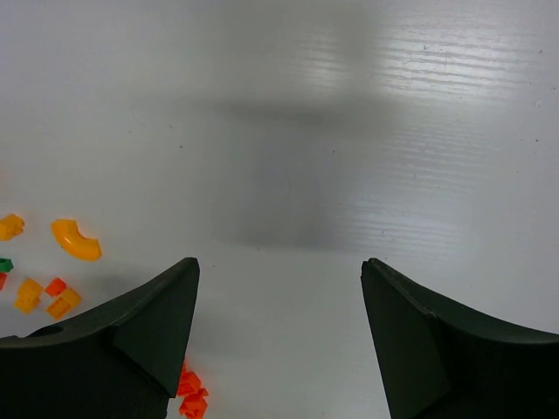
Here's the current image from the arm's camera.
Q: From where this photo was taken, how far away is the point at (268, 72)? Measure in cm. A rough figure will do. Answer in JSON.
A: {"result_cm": 20}
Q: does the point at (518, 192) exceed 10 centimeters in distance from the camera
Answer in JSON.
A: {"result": true}
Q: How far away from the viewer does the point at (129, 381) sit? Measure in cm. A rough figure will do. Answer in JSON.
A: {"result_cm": 8}
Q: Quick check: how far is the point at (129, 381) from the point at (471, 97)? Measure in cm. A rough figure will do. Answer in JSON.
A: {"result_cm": 20}
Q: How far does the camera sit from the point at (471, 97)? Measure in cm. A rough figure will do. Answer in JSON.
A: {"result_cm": 19}
